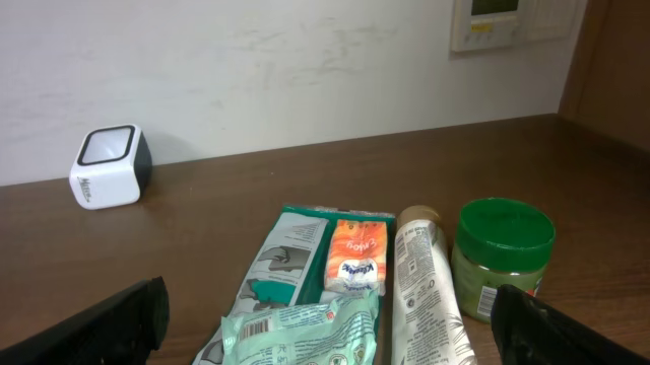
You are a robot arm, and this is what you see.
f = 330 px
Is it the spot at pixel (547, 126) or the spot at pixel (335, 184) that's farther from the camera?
The spot at pixel (547, 126).

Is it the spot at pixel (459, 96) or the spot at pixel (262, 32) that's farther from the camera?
The spot at pixel (459, 96).

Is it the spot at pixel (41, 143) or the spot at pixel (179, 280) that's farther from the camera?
The spot at pixel (41, 143).

